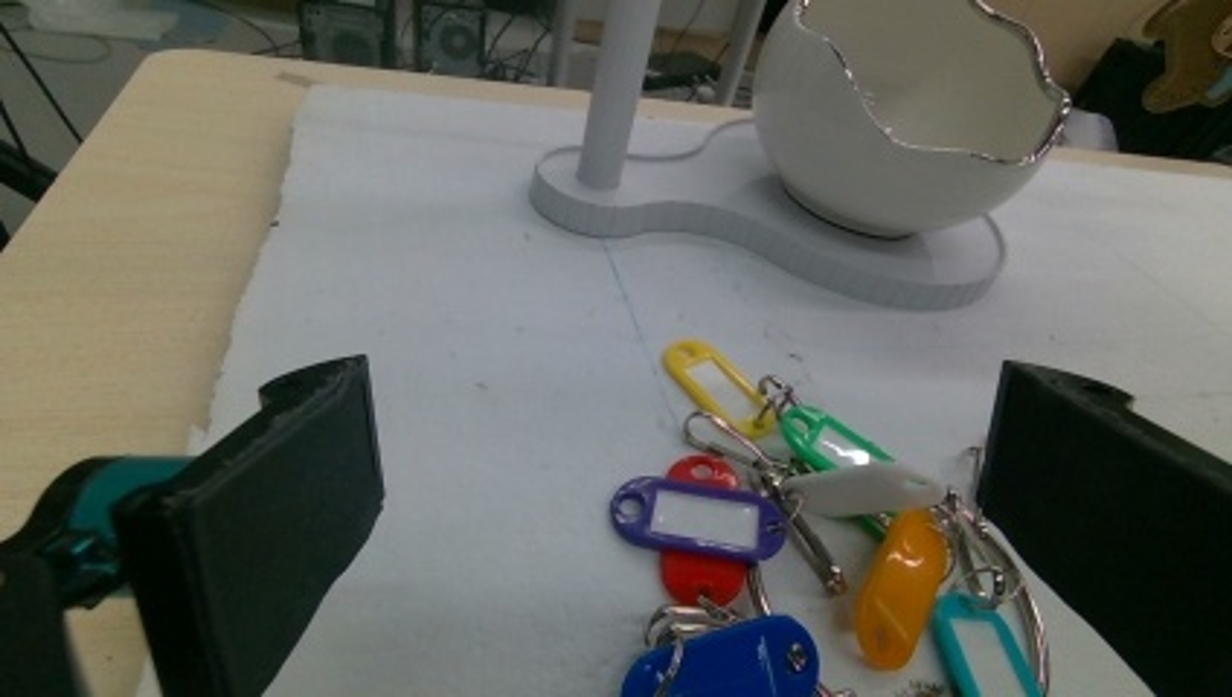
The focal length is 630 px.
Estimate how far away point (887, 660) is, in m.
0.153
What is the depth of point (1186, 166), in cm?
64.7
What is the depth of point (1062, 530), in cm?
8.0
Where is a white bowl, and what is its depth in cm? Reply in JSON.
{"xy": [913, 106], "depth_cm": 33.3}
